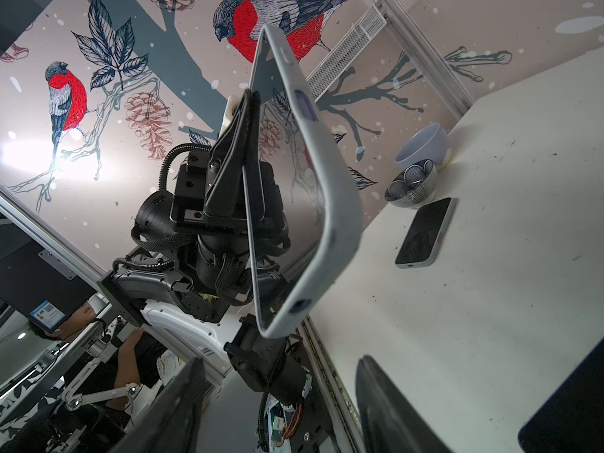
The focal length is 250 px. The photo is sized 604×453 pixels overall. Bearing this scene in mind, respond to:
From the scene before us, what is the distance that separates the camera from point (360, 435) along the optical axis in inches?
12.97

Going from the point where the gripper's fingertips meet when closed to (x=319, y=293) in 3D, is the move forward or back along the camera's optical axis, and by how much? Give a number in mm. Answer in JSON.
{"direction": "back", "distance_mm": 22}

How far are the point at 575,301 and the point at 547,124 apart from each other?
0.33m

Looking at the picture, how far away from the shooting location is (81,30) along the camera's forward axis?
0.57m

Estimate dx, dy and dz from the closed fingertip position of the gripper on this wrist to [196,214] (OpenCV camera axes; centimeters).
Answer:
(-7.6, -5.8, 10.4)

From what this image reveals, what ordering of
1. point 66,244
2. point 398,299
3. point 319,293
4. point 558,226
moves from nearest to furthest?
point 319,293 < point 558,226 < point 398,299 < point 66,244

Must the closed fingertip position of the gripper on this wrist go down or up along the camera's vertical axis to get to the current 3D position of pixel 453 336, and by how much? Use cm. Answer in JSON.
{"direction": "down", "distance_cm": 7.3}

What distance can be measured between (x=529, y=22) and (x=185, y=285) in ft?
2.59

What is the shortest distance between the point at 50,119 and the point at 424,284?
2.946 feet

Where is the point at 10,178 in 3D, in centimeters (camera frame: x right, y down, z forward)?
(-73.0, -11.3, 57.2)

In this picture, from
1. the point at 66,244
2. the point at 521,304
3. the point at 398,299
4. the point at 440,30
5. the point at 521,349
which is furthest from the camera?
the point at 440,30

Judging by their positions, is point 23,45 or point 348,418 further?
point 23,45

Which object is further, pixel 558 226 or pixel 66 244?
pixel 66 244

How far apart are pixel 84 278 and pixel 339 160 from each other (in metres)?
0.79

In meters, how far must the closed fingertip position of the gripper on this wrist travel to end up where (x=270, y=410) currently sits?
0.45

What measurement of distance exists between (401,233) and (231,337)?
15.38 inches

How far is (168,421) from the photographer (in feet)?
0.20

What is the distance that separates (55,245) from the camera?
58.9cm

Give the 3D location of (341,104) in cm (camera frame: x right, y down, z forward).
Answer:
(10.8, -32.4, 72.6)

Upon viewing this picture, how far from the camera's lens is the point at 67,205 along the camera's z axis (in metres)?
0.61

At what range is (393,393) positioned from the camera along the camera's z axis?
0.08 metres

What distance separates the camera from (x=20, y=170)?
1.887ft

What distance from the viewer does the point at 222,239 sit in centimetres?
21.8

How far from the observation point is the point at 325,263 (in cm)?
6.3

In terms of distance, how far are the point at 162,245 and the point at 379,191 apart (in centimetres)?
64.5

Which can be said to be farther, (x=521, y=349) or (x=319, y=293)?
(x=521, y=349)

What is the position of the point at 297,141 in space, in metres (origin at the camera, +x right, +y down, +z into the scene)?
(-0.002, -0.025, 0.080)
